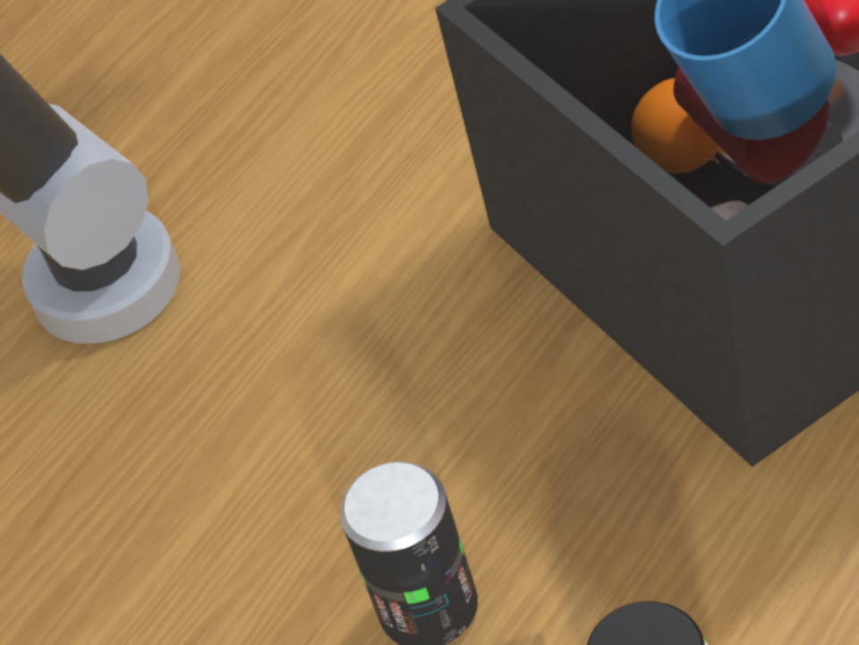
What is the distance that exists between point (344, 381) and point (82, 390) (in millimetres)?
199

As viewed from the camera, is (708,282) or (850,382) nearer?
(708,282)

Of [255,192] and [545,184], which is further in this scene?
[255,192]

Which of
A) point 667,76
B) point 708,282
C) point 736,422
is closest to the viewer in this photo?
point 708,282

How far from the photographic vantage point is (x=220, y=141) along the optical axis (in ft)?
5.634

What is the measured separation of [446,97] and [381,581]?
516 millimetres

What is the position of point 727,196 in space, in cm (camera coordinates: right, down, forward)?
(21.8, -9.2, 157.0)

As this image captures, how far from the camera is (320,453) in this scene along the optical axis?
149.2 cm

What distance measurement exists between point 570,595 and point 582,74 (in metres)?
0.389

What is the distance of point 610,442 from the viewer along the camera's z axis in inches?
57.06

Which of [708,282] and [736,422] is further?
[736,422]

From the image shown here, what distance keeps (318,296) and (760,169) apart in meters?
0.346

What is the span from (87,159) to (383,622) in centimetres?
39.5

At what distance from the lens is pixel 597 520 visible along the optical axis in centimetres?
141.1

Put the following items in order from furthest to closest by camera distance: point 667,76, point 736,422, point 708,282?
point 667,76
point 736,422
point 708,282

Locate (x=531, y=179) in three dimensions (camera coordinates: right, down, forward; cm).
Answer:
(7.0, -9.8, 146.3)

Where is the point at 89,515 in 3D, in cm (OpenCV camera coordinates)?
(-23.8, 13.5, 149.6)

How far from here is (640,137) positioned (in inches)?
59.80

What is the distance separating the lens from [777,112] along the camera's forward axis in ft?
4.471

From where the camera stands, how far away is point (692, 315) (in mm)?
1353

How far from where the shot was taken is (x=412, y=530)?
50.50 inches

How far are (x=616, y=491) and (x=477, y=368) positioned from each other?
151mm

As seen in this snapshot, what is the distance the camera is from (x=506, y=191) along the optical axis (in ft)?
4.988
